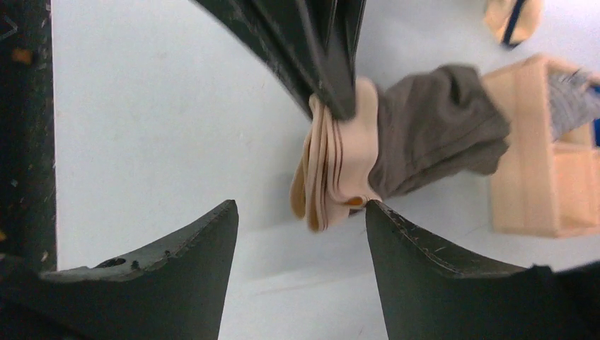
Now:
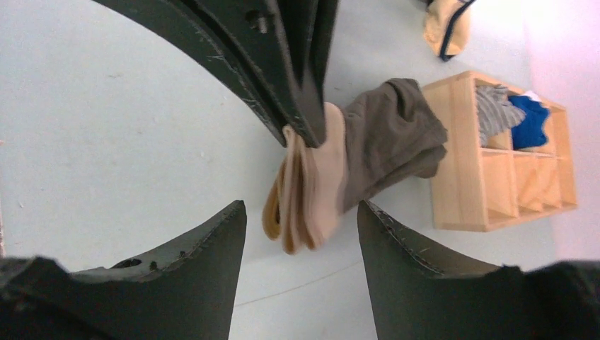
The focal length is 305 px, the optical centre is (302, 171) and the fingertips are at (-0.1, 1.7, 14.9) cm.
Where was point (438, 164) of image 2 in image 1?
[498, 160]
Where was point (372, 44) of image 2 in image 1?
[424, 31]
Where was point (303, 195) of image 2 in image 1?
[328, 172]
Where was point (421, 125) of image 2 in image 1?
[478, 113]
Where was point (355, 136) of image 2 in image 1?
[396, 118]
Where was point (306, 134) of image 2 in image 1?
[331, 104]
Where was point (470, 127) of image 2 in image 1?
[539, 120]
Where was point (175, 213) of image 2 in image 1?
[212, 192]
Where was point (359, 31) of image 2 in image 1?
[409, 16]
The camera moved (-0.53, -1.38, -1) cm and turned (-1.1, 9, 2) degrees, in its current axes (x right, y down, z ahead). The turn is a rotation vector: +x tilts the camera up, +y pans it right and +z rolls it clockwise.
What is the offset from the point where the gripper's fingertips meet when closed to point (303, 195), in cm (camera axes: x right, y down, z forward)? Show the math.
Match in image 1: (328, 172)
Lens distortion: small
Without the rotation = (328, 172) rotated by (1.1, -9, -2) degrees = (280, 166)
Parallax in y = 166 - 195 = -29 px
Pixels from centre = 166 - 171 = -5 px
Depth = (focal length * move down - pixels from centre * move ahead) / parallax = (305 * (-1.38) - (-5) * (-1)) / (-29) = (-420.9 - 5) / (-29) = -425.9 / (-29) = 14.7 cm
Right of the camera = (x - centre x) * depth / focal length = (303 - 302) * 14.7 / 305 = 0.0 cm
Down from the camera = (y - centre y) * depth / focal length = (195 - 171) * 14.7 / 305 = 1.2 cm
From the fingertips = (right, down, depth) - fingertips = (0.0, 1.2, 14.7) - (-0.1, 1.7, 14.9) = (0.1, -0.5, -0.2) cm
Would closing now pinch that exact spot? yes
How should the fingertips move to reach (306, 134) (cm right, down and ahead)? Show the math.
Match in image 1: (331, 104)
Lens distortion: small
Without the rotation = (331, 104) rotated by (1.1, -9, -2) degrees = (281, 98)
Parallax in y = 98 - 134 = -36 px
Pixels from centre = 98 - 171 = -73 px
Depth = (focal length * move down - pixels from centre * move ahead) / parallax = (305 * (-1.38) - (-73) * (-1)) / (-36) = (-420.9 - 73) / (-36) = -493.9 / (-36) = 13.7 cm
Right of the camera = (x - centre x) * depth / focal length = (306 - 302) * 13.7 / 305 = 0.2 cm
Down from the camera = (y - centre y) * depth / focal length = (134 - 171) * 13.7 / 305 = -1.7 cm
From the fingertips = (right, down, depth) - fingertips = (0.2, -1.7, 13.7) - (-0.1, 1.7, 14.9) = (0.3, -3.4, -1.2) cm
Would closing now pinch that exact spot? no
